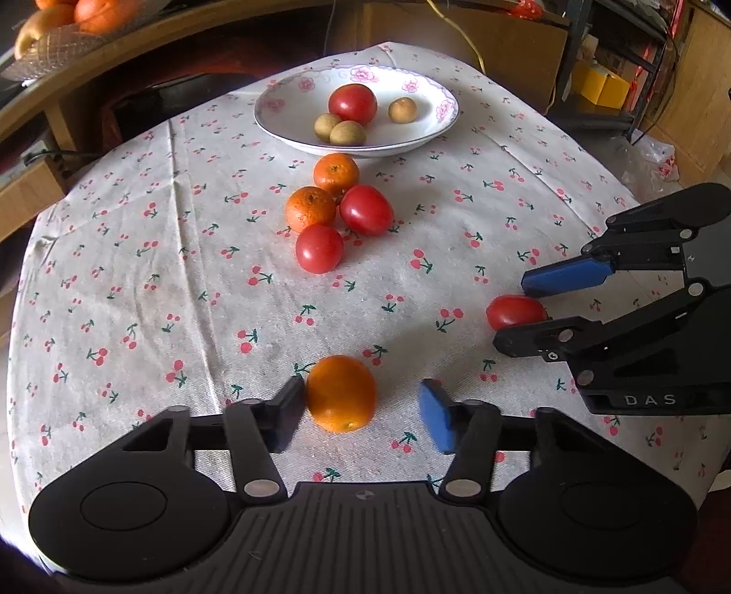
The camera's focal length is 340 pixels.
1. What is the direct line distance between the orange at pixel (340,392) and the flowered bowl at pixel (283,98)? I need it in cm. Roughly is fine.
Looks like 29 centimetres.
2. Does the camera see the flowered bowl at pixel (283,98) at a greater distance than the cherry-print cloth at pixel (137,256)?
yes
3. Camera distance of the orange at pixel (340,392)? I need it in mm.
135 millimetres, roughly.
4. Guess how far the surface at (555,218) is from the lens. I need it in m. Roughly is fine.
That's 0.24 metres.
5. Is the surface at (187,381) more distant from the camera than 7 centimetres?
yes
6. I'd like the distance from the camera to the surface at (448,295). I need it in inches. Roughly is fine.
The depth is 8 inches.
